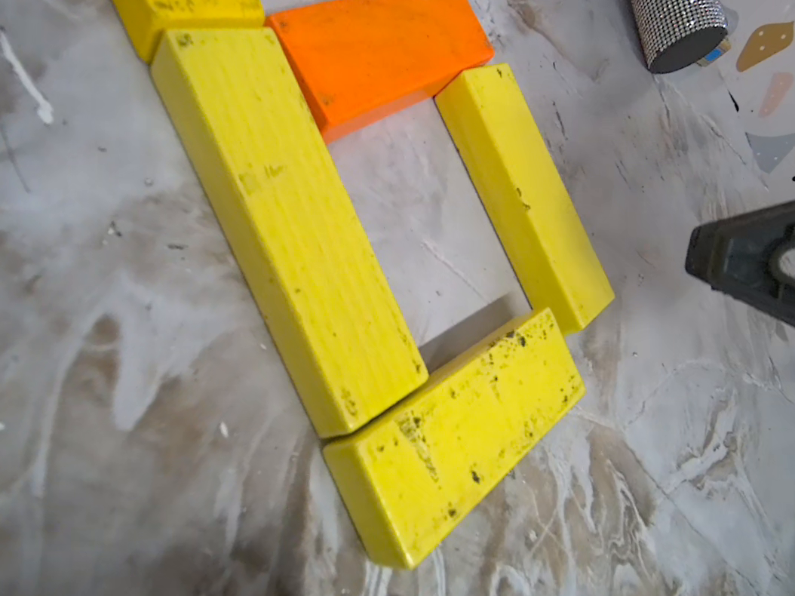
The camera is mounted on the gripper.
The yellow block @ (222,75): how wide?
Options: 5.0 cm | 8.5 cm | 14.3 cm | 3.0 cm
3.0 cm
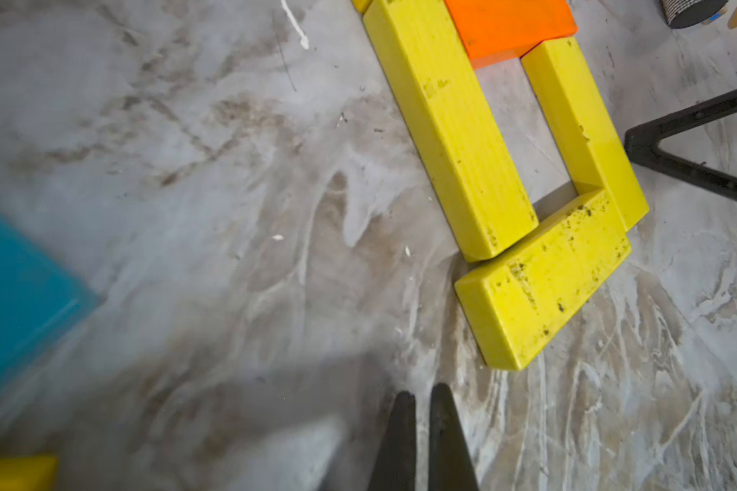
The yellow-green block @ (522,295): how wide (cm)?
3.1 cm
